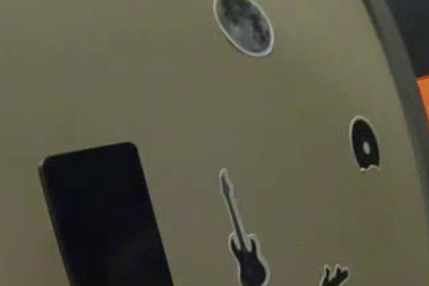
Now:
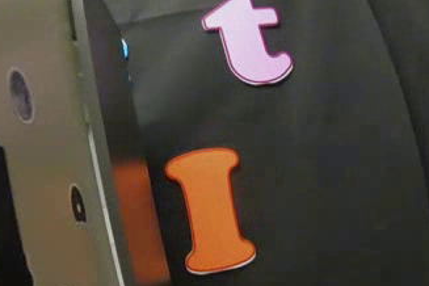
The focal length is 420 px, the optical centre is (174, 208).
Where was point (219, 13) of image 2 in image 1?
out of view
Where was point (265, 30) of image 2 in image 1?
out of view
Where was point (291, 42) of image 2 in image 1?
out of view
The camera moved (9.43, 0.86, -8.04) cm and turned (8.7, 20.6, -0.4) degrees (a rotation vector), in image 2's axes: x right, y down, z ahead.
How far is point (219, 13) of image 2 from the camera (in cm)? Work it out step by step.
In image 1: out of view, so can't triangulate
Depth by eye ≈ 77.0 cm
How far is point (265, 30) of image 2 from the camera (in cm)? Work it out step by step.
In image 1: out of view, so can't triangulate
Depth by eye ≈ 77.1 cm
